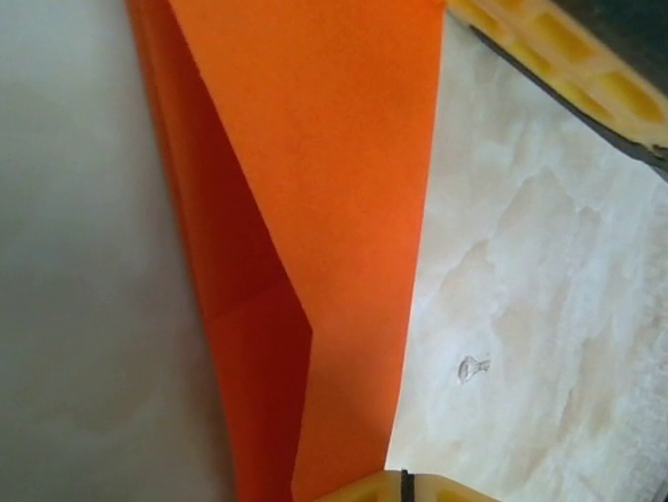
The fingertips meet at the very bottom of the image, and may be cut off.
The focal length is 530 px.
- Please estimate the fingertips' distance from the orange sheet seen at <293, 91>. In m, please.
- The fingertips are 0.069 meters from the orange sheet seen at <293, 91>.
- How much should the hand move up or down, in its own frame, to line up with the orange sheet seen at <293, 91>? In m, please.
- For the arm to point straight at the orange sheet seen at <293, 91>, its up/down shift in the tool frame is 0.067 meters up.
